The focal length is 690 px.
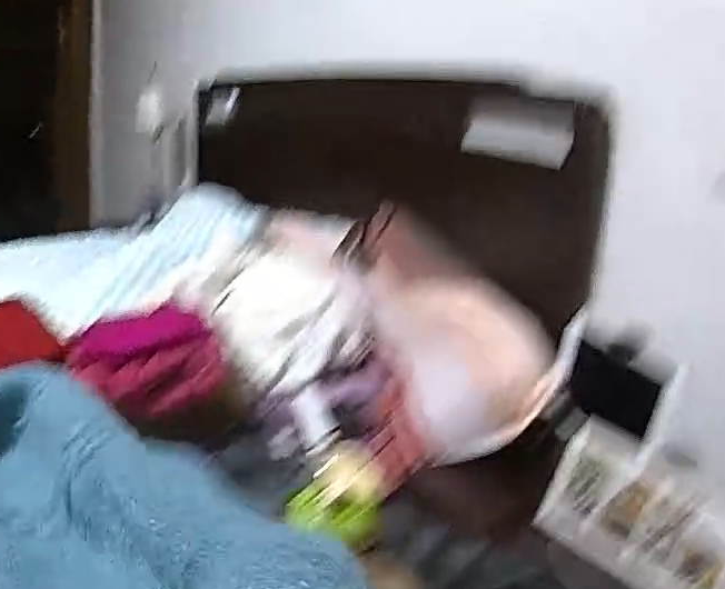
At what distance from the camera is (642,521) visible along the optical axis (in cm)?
76.9

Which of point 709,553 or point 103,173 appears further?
point 103,173

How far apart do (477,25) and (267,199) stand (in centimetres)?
80.6

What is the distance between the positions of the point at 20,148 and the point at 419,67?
8.010 feet

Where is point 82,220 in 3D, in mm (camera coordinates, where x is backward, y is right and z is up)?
(-3192, -1336, 401)

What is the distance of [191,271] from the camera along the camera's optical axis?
1.437 metres

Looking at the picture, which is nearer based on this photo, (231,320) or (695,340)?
(695,340)

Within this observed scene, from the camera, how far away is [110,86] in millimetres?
2952

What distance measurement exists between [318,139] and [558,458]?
1.019 metres

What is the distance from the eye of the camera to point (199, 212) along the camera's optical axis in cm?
163.5

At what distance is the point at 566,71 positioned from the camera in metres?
1.150

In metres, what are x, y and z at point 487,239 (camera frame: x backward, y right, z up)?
(-1.265, 0.230, 0.106)

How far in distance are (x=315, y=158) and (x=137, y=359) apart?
2.829ft

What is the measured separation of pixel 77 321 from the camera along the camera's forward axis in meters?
1.228

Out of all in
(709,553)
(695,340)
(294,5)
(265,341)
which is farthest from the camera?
(294,5)

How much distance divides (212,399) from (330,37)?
1088 mm

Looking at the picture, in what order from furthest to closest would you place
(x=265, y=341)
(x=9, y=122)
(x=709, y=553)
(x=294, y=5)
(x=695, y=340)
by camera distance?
(x=9, y=122) > (x=294, y=5) > (x=265, y=341) > (x=695, y=340) > (x=709, y=553)

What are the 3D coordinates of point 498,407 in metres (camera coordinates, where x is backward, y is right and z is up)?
(-1.008, 0.204, -0.160)

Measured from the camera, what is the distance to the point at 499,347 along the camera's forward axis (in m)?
1.070

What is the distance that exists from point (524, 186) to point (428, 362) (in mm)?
361

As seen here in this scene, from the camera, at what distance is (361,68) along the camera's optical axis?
1.600 metres

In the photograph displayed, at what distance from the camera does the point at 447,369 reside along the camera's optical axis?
1.085 meters

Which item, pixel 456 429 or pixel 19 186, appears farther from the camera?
pixel 19 186
